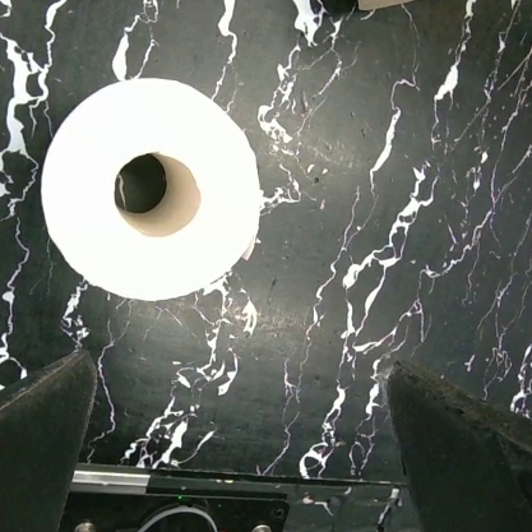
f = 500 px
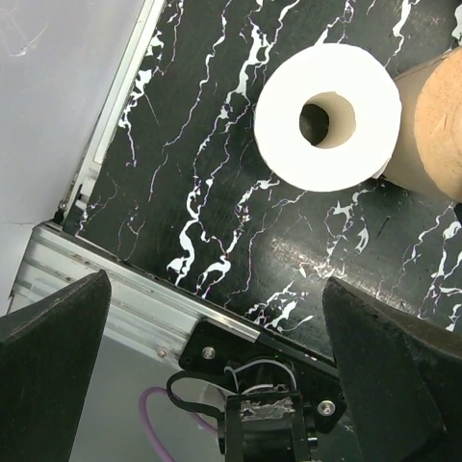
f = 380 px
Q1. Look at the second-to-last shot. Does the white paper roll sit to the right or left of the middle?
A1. left

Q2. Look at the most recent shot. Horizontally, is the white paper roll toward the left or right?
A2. right

